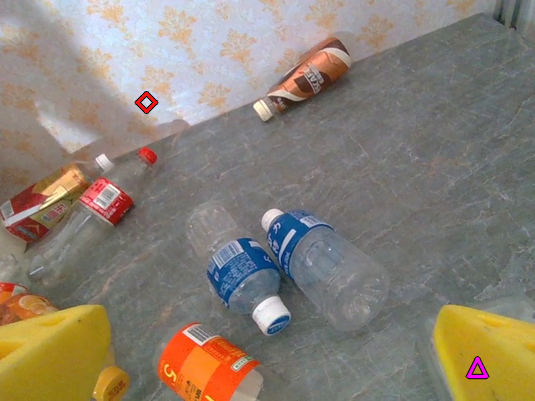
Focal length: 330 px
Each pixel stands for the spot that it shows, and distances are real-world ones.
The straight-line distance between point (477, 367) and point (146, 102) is 585 mm.
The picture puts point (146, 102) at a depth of 558 mm.
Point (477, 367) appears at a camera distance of 76 mm.
